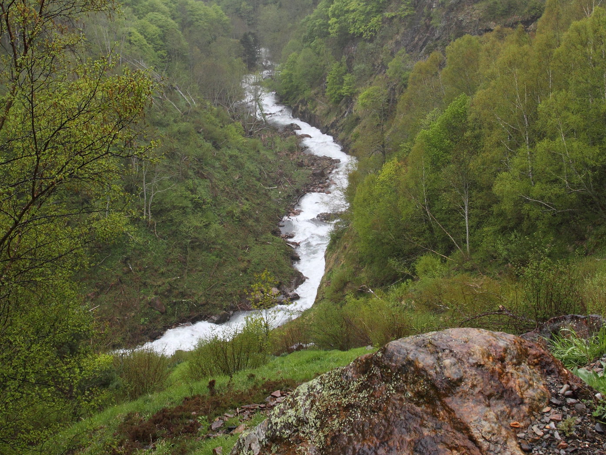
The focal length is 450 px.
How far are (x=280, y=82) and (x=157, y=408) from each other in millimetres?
64670

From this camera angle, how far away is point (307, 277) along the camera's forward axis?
113 ft

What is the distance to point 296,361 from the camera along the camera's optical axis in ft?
49.1

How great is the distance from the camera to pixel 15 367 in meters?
6.58

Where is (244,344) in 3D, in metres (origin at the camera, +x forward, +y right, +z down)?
(14.71, -1.89, 3.56)

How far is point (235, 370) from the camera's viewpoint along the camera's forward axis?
14308mm

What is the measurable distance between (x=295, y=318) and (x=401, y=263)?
6.84 m

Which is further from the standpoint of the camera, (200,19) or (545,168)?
(200,19)

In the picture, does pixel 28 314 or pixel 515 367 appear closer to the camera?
pixel 515 367

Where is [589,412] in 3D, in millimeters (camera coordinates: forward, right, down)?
(4012, 2336, 1479)

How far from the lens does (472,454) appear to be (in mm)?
3759

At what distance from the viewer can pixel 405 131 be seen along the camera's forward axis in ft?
115

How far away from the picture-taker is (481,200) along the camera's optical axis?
24.4 metres

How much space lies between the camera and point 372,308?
699 inches

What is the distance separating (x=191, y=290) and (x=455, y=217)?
17.3 m

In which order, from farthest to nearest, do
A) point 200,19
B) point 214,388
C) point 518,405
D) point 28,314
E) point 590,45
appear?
point 200,19
point 590,45
point 214,388
point 28,314
point 518,405

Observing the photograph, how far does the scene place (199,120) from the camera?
4205cm

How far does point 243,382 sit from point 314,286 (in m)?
21.1

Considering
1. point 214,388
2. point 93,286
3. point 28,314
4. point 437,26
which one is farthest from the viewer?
point 437,26

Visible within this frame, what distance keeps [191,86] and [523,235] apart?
36.2 m

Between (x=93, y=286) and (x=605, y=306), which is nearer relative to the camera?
(x=605, y=306)

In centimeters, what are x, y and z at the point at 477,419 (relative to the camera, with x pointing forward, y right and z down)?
(397, 141, 153)

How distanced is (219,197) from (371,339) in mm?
24577
